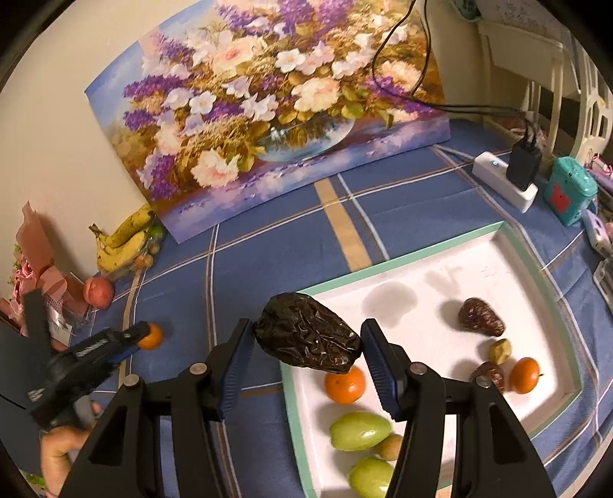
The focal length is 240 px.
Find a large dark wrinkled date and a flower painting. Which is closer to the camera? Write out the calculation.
Large dark wrinkled date: at (306, 338), depth ≈ 10.4 cm
Flower painting: at (267, 100), depth ≈ 28.9 cm
Compare the depths: 10.4 < 28.9
Answer: large dark wrinkled date
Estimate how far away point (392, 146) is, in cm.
35.7
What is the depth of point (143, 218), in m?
0.374
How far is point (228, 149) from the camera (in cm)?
33.1
